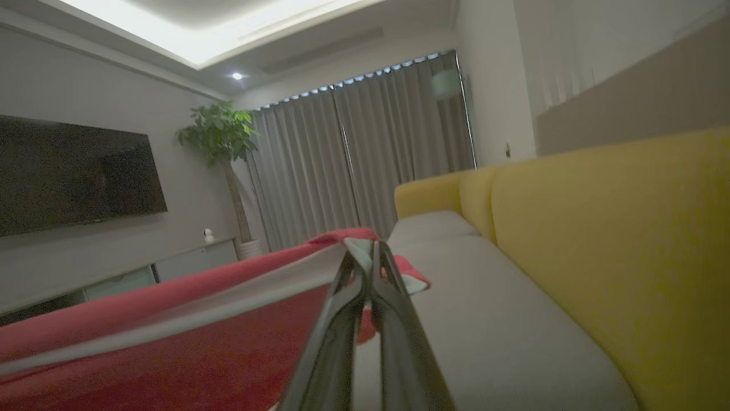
* **3D distance between the potted plant at 219,135 and the television at 74,170:** 135 centimetres
* **3D distance between pixel 142,209 and pixel 82,32:** 139 centimetres
* **3D distance between the yellow backrest at 599,228 and pixel 307,106:** 368 centimetres
* **3D distance between pixel 438,184 and pixel 260,230:** 249 centimetres
* **3D distance between pixel 120,265 and pixel 80,188:** 62 centimetres
* **sensor-to-potted plant at 219,135 distance:** 298 centimetres
* **more distant of the yellow backrest at 599,228 / the television at 74,170:** the television
